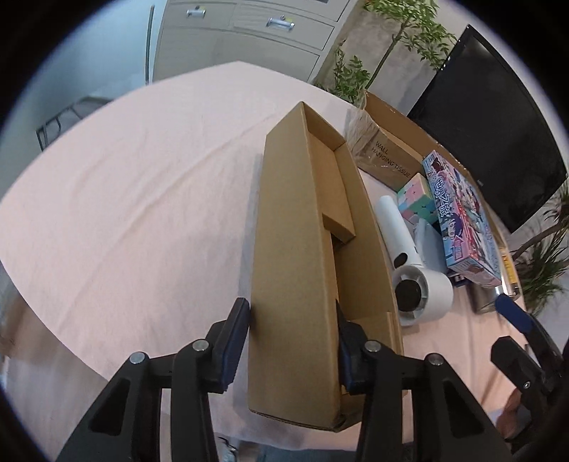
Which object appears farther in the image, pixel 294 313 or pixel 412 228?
pixel 412 228

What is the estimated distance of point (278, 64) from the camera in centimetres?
64.0

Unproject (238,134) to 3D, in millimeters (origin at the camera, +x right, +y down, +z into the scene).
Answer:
(-59, -134, 237)

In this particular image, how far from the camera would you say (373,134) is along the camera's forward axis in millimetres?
268

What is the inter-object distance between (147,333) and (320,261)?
11.6 cm

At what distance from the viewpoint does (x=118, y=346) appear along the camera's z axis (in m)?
0.097

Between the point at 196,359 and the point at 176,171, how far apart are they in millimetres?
174

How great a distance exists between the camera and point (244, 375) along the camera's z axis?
12.1 centimetres

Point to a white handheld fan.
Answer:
(409, 263)

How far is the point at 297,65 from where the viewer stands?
0.633 meters

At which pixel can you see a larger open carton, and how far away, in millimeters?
(394,128), 515 millimeters

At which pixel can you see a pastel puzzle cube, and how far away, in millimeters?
[416, 204], 265 millimeters

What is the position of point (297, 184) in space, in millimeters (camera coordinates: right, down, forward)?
(7, -37, 129)

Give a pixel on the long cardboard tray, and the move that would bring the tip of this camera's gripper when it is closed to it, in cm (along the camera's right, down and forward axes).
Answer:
(303,249), offset (0.8, -3.3, -2.7)

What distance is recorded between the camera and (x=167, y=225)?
0.498 ft

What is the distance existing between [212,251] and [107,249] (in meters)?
0.085

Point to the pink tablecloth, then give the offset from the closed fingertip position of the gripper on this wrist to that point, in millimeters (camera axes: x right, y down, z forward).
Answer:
[142, 199], offset (-121, -73, 21)

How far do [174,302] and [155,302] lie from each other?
0.043 feet

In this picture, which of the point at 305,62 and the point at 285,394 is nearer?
the point at 285,394

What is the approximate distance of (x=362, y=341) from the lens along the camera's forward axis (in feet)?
0.251

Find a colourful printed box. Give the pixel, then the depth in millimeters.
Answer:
[458,220], 183 millimeters

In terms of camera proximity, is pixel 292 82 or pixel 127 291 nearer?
pixel 127 291

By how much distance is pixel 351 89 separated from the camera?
851mm
